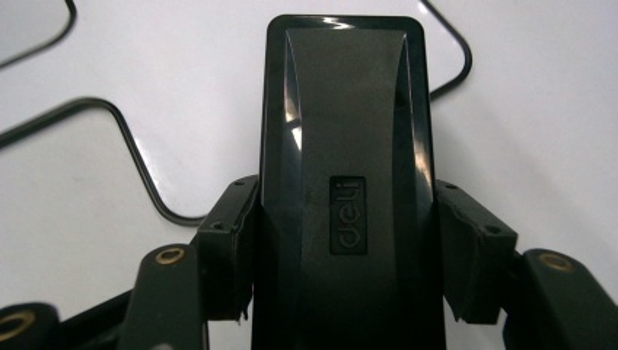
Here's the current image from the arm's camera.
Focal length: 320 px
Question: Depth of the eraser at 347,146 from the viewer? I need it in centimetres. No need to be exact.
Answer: The depth is 8 cm.

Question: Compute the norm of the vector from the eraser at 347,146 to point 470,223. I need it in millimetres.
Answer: Best guess: 32 mm.

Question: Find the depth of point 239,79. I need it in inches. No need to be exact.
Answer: Roughly 6 in from the viewpoint.

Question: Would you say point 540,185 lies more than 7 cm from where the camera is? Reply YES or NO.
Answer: YES

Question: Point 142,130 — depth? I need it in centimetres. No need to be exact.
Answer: About 14 cm from the camera.

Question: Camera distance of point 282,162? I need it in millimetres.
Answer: Somewhere near 78 mm.

